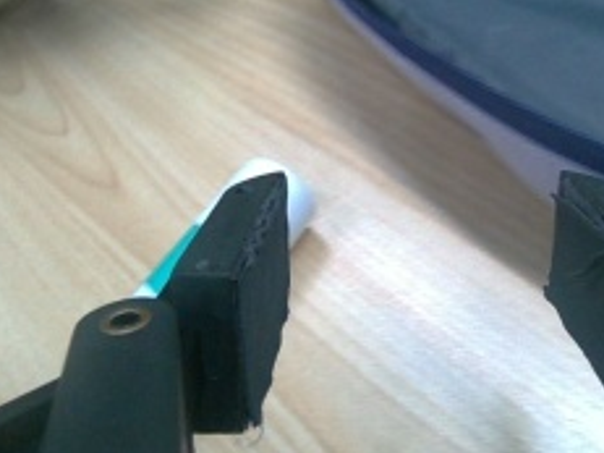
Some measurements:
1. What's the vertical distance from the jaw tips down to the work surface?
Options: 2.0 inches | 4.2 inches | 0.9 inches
2.0 inches
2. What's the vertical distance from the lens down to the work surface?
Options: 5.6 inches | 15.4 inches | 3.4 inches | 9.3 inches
5.6 inches
